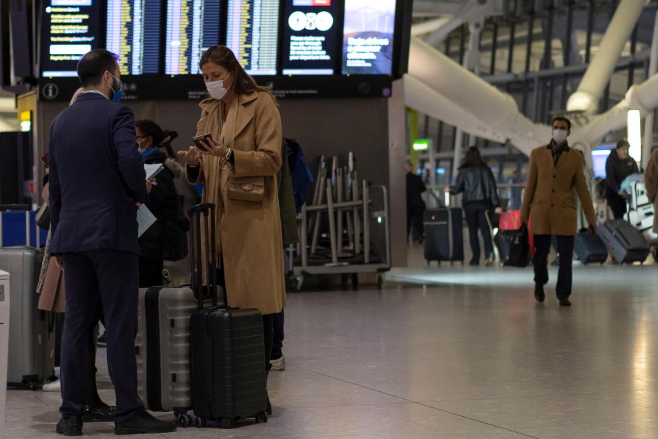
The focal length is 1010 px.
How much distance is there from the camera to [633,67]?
30.7 m

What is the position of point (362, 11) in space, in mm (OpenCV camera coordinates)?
(368, -2307, 11226)

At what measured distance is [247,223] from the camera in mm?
4691

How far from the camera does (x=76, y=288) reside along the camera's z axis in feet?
14.4

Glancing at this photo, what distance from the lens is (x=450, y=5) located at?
83.2ft

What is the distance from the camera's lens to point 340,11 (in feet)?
36.5

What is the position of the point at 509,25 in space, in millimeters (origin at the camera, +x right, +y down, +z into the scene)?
(6833, -7330, 38348)

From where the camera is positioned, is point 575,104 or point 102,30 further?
point 575,104

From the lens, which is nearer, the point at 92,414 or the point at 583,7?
the point at 92,414

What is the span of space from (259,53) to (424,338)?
15.6 feet

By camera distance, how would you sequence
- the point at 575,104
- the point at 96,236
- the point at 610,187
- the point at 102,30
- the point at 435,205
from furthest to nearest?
the point at 435,205, the point at 575,104, the point at 610,187, the point at 102,30, the point at 96,236

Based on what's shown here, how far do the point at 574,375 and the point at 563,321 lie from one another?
254cm

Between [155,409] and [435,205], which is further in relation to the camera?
[435,205]

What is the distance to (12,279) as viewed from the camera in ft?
18.8

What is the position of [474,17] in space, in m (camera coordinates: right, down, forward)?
(3.55, -4.92, 24.67)

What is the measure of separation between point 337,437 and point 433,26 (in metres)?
31.4

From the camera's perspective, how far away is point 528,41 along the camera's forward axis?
36787mm

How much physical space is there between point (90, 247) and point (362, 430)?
1.40 m

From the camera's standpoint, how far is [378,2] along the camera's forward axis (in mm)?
11258

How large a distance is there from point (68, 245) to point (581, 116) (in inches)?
805

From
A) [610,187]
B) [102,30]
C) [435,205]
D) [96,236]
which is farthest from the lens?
[435,205]

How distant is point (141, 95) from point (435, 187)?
2224 centimetres

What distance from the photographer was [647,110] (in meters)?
22.0
